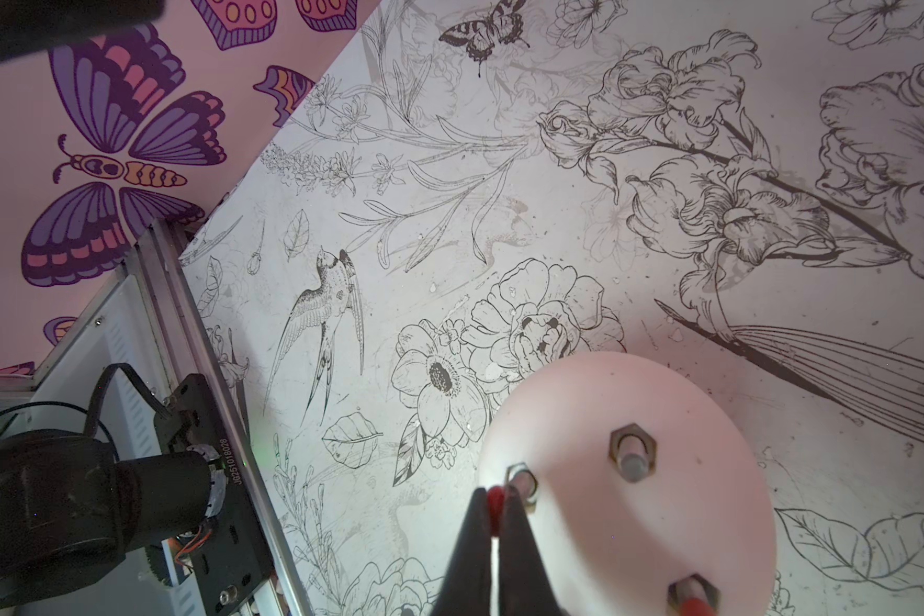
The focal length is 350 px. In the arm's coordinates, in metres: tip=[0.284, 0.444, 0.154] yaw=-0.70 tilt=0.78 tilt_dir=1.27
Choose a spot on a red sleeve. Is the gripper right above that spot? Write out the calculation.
Red sleeve: pixel (494, 499)
Spot straight below the gripper: (523, 487)
Error right in the picture ≈ 0.001 m
Error up in the picture ≈ 0.003 m
Picture right, in the arm's axes = (cos(yaw), sin(yaw)) = (cos(-0.70), sin(-0.70)) = (0.765, -0.644)
Picture up, in the arm's axes = (-sin(yaw), cos(yaw)) = (0.644, 0.765)
Move = error right × picture right + error up × picture up = 0.001 × (0.765, -0.644) + 0.003 × (0.644, 0.765) = (0.003, 0.002) m
New position = tip + move = (0.284, 0.444) + (0.003, 0.002) = (0.287, 0.446) m
Length of the move = √(0.003² + 0.002²) = 0.004 m
Lined up (within 0.02 m)? 0.004 < 0.02, so yes
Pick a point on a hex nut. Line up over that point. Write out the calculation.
Hex nut: pixel (617, 440)
Spot straight below the gripper: (523, 487)
Error right in the picture ≈ 0.031 m
Error up in the picture ≈ 0.016 m
Picture right, in the arm's axes = (cos(yaw), sin(yaw)) = (cos(-0.70), sin(-0.70)) = (0.765, -0.644)
Picture up, in the arm's axes = (-sin(yaw), cos(yaw)) = (0.644, 0.765)
Move = error right × picture right + error up × picture up = 0.031 × (0.765, -0.644) + 0.016 × (0.644, 0.765) = (0.034, -0.008) m
New position = tip + move = (0.284, 0.444) + (0.034, -0.008) = (0.318, 0.436) m
Length of the move = √(0.034² + (-0.008)²) = 0.035 m
Already lined up (within 0.02 m)? 0.035 ≥ 0.02, so no
